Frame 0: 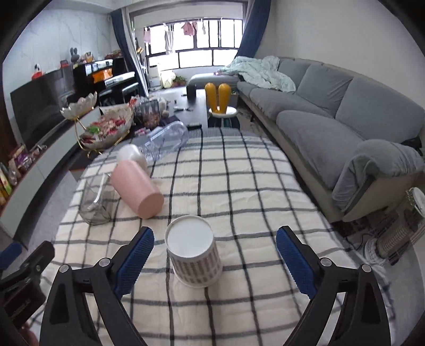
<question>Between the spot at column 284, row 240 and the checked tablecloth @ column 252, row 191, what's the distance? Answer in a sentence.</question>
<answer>Between the spot at column 284, row 240 and the checked tablecloth @ column 252, row 191, the distance is 23.4 centimeters.</answer>
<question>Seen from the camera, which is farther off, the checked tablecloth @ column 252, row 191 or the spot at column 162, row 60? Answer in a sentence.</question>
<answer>Of the checked tablecloth @ column 252, row 191 and the spot at column 162, row 60, the camera is farther from the spot at column 162, row 60.</answer>
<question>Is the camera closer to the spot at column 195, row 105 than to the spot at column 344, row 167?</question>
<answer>No.</answer>
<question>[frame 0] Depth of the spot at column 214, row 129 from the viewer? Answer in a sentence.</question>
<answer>Looking through the camera, the spot at column 214, row 129 is about 52.2 centimeters away.</answer>
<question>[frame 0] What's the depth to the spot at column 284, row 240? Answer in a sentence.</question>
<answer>The depth at the spot at column 284, row 240 is 9.3 centimeters.</answer>
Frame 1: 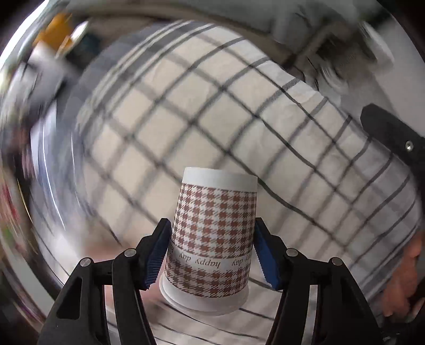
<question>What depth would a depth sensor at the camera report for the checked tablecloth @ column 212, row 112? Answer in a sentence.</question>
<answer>The photo places the checked tablecloth @ column 212, row 112 at a depth of 18.8 centimeters.</answer>
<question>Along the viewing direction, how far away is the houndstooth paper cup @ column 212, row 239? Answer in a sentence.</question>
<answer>From where the picture was taken, the houndstooth paper cup @ column 212, row 239 is about 8.6 centimeters away.</answer>
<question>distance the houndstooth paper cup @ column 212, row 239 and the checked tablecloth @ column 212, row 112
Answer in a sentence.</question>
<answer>From the houndstooth paper cup @ column 212, row 239 to the checked tablecloth @ column 212, row 112 it is 15.4 centimeters.</answer>
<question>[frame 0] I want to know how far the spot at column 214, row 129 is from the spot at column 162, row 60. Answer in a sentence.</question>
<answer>The direct distance between the spot at column 214, row 129 and the spot at column 162, row 60 works out to 456.8 centimeters.</answer>
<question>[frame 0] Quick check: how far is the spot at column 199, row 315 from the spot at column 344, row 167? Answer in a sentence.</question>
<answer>The distance of the spot at column 199, row 315 from the spot at column 344, row 167 is about 63.3 centimeters.</answer>
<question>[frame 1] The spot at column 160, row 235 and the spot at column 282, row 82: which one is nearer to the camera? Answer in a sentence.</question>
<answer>Between the spot at column 160, row 235 and the spot at column 282, row 82, the one that comes first in depth is the spot at column 160, row 235.</answer>
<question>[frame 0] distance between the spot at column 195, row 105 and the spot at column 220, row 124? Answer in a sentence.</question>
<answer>The segment joining the spot at column 195, row 105 and the spot at column 220, row 124 has a length of 44.7 centimeters.</answer>
